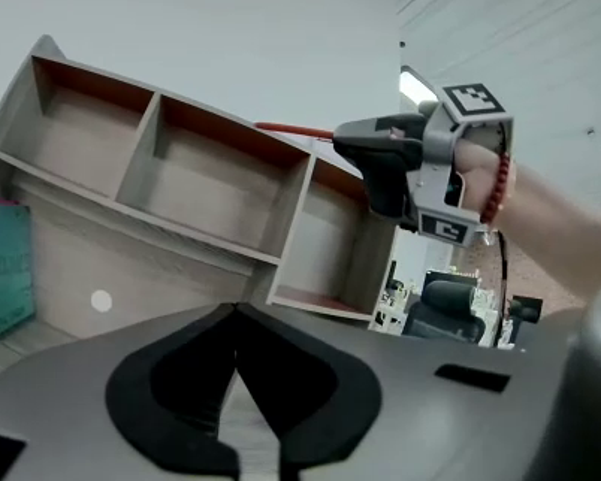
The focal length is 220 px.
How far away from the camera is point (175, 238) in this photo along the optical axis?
0.416m

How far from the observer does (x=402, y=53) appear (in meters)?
1.600

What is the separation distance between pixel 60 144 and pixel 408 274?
529.4 cm

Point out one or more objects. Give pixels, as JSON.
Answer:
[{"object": "pen", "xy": [293, 130]}]

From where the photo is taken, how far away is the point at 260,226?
51.5 cm

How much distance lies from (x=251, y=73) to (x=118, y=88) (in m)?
0.335

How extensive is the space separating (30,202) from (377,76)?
1.072 meters

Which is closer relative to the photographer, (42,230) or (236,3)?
(42,230)

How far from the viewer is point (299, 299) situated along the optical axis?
0.457 m

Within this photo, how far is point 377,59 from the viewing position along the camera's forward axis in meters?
0.670

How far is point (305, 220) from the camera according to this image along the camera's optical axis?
0.567m

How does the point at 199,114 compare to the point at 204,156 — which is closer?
the point at 199,114

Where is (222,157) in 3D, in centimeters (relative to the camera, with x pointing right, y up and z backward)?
(-17.0, 18.5, -45.7)

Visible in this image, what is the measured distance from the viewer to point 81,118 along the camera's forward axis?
28.9 cm

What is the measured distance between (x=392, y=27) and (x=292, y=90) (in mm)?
690

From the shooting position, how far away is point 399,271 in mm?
4598

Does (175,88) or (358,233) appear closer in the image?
(175,88)

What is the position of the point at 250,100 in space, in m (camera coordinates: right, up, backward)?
(-0.108, 0.341, -0.475)
